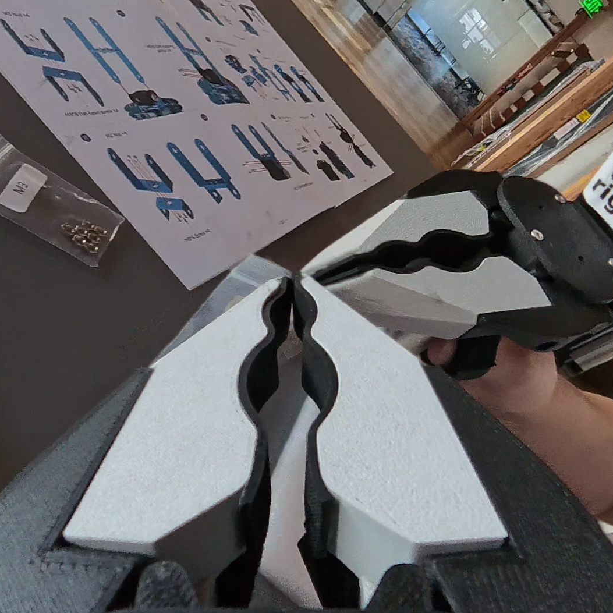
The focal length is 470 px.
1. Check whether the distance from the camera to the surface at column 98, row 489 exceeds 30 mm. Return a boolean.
True
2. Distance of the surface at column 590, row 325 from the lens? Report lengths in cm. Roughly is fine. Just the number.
19
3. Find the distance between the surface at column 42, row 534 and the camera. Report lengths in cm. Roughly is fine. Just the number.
6
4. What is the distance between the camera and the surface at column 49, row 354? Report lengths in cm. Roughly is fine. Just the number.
16
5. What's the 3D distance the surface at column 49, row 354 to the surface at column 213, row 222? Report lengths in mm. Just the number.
133
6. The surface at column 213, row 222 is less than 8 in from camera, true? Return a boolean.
False
